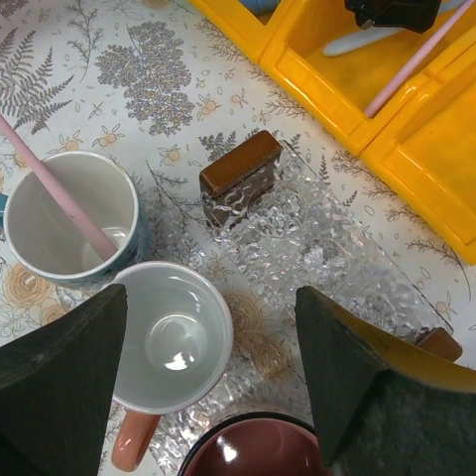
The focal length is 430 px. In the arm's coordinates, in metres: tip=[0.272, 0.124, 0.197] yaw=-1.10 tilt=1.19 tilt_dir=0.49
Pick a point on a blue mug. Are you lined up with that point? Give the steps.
Blue mug: at (49, 245)
Where the gripper would land if lowered straight down: (219, 327)
Offset right in the image ≈ -0.113 m
Offset up in the image ≈ 0.058 m
Image right, in the arm's axes = (cos(yaw), sin(yaw)) = (cos(-1.10), sin(-1.10)) = (0.454, -0.891)
Image up, in the arm's axes = (-sin(yaw), cos(yaw)) = (0.891, 0.454)
Move = offset right × image right + offset up × image up = -0.113 × (0.454, -0.891) + 0.058 × (0.891, 0.454) = (0.000, 0.127) m
New position = tip + move = (0.272, 0.124) + (0.000, 0.127) = (0.272, 0.251) m
Length of the move = √(0.000² + 0.127²) = 0.127 m
Lined up (within 0.02 m)? 0.127 ≥ 0.02, so no
